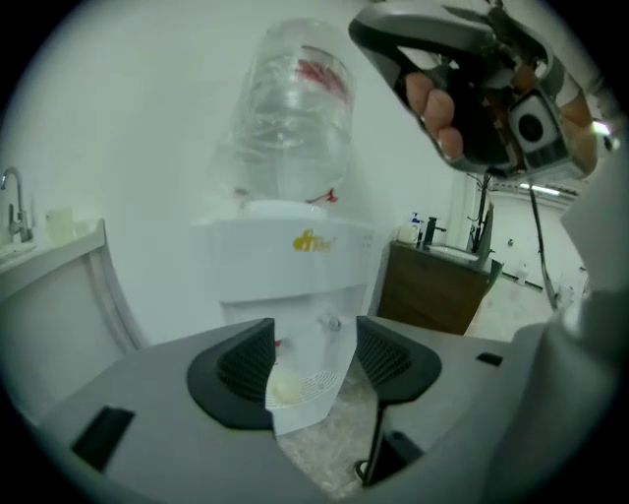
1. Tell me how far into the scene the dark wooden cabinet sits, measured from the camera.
0.517 m
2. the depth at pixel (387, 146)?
0.555 m
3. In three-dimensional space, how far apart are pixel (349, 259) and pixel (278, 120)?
0.240 m
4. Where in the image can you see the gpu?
no gpu in this image
